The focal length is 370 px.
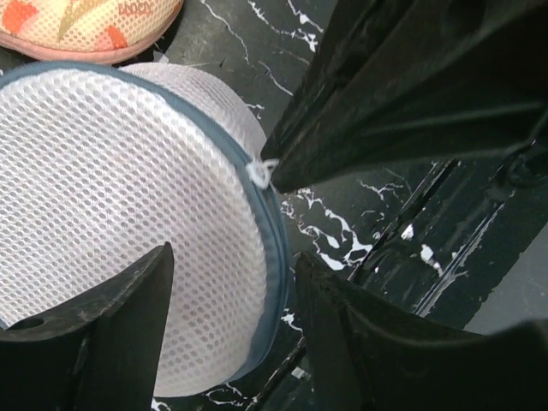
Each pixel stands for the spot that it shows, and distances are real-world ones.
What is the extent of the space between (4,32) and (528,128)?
0.263 meters

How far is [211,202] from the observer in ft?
0.444

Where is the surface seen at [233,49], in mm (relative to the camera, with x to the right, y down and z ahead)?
(-33, -124, 292)

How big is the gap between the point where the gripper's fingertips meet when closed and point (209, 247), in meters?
0.011

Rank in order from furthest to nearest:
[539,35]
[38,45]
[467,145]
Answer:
[38,45]
[467,145]
[539,35]

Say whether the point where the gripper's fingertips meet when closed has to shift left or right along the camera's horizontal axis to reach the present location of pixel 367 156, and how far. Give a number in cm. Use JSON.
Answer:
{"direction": "right", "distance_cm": 4.7}

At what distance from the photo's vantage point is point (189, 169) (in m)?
0.133

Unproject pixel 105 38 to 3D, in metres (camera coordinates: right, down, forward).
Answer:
(-0.106, -0.106, 0.223)

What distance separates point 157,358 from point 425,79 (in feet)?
0.370

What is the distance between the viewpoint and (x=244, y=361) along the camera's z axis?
15.4cm

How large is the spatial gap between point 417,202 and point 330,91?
27.2 centimetres

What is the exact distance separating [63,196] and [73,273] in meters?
0.035

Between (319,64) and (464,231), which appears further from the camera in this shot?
(464,231)

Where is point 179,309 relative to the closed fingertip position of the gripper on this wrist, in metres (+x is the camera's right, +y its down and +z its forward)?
(-0.023, 0.024, 0.005)

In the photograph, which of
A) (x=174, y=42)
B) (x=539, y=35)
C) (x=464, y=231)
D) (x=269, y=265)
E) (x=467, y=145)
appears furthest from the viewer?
(x=464, y=231)

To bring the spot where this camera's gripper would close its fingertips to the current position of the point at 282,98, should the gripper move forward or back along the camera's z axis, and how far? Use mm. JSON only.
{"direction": "forward", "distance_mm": 159}

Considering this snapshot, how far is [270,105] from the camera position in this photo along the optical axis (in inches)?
12.05

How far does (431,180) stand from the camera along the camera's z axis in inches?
13.95

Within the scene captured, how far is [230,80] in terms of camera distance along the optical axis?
294 millimetres

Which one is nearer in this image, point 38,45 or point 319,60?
point 319,60

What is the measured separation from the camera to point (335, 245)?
1.102 ft

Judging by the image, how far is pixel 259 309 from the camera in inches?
5.76

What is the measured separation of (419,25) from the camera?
0.267ft

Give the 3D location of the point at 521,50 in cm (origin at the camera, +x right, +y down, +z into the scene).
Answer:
(6.0, -3.8, 9.6)

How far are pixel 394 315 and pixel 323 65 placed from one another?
69mm

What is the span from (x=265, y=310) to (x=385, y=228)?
0.227 metres

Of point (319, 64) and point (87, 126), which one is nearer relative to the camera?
point (319, 64)
